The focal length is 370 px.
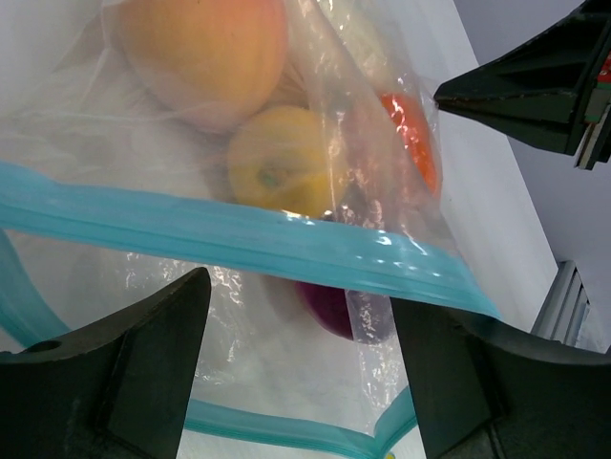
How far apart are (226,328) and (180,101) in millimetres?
116

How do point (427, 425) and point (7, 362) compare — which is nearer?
point (7, 362)

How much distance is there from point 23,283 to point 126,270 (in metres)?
0.04

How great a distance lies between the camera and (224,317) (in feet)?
0.61

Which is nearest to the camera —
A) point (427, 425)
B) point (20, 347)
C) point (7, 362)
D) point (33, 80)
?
point (7, 362)

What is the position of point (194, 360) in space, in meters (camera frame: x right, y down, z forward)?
(-0.039, 0.044, 0.127)

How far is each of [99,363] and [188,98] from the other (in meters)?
0.15

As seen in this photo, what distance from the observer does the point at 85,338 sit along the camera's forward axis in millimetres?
79

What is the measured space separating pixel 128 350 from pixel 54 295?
84mm

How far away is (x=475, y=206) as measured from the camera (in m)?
0.41

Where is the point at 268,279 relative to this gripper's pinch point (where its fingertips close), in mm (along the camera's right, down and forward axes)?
(-19, 7, 57)

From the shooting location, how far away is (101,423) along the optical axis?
7.0 cm

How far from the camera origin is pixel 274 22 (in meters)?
0.18

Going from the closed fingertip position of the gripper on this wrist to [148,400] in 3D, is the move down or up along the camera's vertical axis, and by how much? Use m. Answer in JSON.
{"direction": "down", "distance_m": 0.022}

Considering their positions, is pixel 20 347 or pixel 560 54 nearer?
pixel 20 347

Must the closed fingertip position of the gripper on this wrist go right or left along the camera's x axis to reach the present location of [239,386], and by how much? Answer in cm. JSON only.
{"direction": "left", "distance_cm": 3.1}

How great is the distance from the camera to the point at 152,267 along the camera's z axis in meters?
0.17

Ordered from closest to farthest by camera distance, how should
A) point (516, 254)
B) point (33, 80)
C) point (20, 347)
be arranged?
1. point (20, 347)
2. point (33, 80)
3. point (516, 254)

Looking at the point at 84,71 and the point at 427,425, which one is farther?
the point at 84,71

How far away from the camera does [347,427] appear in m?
0.22

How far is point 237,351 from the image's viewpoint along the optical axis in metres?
0.18

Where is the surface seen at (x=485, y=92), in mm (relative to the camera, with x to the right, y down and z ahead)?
(107, -84, 220)

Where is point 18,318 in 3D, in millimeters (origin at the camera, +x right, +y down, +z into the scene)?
(-101, 30, 128)

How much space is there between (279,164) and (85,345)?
129mm

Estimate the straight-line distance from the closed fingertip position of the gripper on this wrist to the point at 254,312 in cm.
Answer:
5.8

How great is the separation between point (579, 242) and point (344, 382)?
56.5 cm

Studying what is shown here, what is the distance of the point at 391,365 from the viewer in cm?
24.4
